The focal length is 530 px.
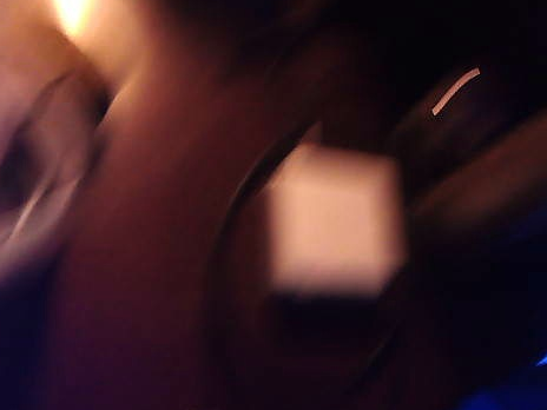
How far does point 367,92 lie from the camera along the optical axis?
435 mm

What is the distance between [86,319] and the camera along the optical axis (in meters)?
0.287

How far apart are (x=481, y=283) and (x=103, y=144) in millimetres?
283

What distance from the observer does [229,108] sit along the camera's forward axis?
375 mm

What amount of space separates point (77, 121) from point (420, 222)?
0.244m

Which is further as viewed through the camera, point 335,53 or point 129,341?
point 335,53

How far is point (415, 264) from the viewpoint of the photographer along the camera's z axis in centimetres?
38.5

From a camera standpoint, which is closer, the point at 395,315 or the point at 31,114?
the point at 31,114

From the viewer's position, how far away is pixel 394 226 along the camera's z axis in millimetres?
368

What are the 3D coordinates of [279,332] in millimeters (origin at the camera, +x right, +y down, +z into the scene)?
(4, 79, 328)

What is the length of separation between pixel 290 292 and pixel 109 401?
123 millimetres

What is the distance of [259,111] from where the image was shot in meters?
0.385

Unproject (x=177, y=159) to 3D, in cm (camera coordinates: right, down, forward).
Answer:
(-6.2, -2.9, 34.5)

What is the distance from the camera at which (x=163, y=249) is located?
31.9 centimetres

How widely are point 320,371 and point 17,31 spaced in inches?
11.14

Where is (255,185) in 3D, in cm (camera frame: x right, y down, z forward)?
(-1.2, -1.3, 36.0)

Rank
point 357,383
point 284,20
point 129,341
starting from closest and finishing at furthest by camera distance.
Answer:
point 129,341 → point 357,383 → point 284,20

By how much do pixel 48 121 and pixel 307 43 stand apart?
209 millimetres

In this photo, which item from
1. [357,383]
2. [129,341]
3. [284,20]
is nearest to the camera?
[129,341]

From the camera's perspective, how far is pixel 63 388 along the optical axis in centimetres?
27.1

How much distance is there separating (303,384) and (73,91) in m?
0.230

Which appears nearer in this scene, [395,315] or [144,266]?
[144,266]

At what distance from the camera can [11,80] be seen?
0.319 metres
